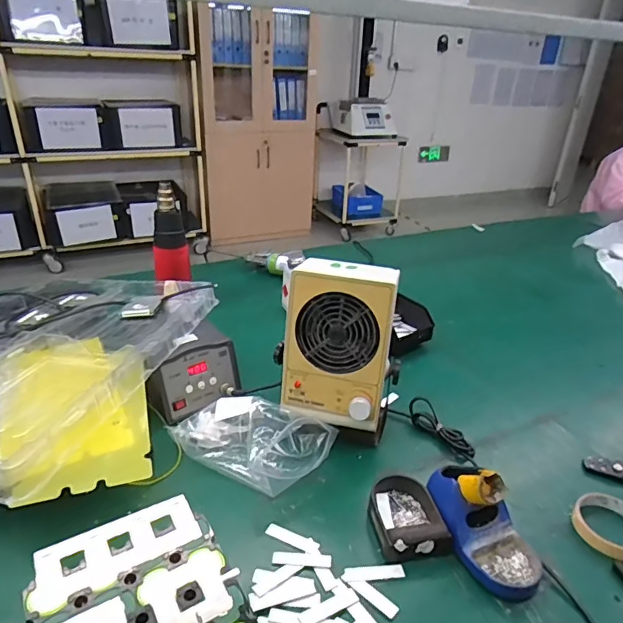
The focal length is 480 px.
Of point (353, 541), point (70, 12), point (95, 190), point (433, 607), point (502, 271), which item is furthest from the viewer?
point (95, 190)

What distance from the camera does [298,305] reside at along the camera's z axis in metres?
0.633

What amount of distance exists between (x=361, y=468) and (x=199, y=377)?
0.277 m

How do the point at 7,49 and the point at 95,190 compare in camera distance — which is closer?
the point at 7,49

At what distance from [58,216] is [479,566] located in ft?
8.377

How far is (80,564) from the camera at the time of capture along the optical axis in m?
0.370

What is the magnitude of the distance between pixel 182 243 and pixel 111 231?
5.993ft

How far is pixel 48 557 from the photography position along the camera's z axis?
37.6cm

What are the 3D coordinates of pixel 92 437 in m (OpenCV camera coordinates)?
(-0.256, 0.147, 0.559)

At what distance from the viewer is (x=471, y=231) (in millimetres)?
1524

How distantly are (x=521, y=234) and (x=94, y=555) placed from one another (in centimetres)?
150.1

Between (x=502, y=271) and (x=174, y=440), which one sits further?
(x=502, y=271)

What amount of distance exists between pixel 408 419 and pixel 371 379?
0.144 meters

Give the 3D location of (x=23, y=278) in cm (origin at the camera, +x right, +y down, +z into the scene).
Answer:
(-152.5, -17.7, 252.9)

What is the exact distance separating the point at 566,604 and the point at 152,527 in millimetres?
426

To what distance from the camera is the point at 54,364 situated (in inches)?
25.63

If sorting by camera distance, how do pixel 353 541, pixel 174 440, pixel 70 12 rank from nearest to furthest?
pixel 353 541, pixel 174 440, pixel 70 12

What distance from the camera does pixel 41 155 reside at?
93.74 inches

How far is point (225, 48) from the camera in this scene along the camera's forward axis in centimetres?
257.0

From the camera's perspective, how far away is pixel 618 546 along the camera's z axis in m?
0.545

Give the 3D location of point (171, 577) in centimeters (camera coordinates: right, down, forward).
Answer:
(-10.7, 20.2, 36.4)

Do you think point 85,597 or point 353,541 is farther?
point 353,541

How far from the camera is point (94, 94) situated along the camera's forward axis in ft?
8.214
